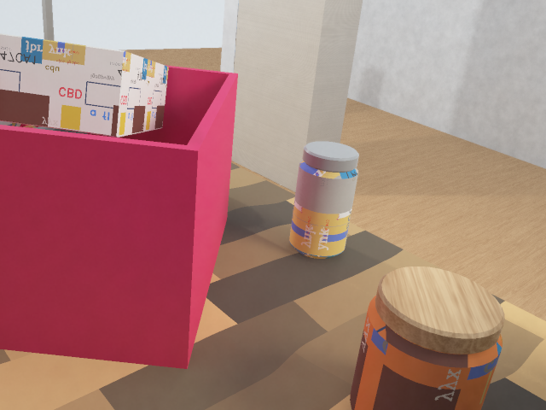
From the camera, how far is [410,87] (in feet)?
12.72

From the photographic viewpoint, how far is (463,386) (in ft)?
1.05

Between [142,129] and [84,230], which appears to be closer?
[84,230]

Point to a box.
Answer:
[79, 87]

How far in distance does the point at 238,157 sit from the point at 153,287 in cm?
234.4

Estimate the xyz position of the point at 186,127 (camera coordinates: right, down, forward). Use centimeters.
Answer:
(-9.4, -8.4, 58.7)

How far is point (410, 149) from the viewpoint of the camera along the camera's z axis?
128.64 inches

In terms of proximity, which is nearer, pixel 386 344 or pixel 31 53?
pixel 386 344

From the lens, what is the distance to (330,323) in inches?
18.59

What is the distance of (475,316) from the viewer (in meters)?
0.33

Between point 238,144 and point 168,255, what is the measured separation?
233.9 centimetres

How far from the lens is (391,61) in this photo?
3.98 metres

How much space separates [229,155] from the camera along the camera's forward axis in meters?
0.57

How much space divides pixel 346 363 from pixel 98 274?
0.20 meters

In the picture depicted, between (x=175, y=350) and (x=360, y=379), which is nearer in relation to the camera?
(x=360, y=379)

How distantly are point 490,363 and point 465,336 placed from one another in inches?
1.15

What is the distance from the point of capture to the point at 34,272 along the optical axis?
372mm

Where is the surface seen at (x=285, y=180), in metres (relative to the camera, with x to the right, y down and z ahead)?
(0.056, -0.111, 2.479)
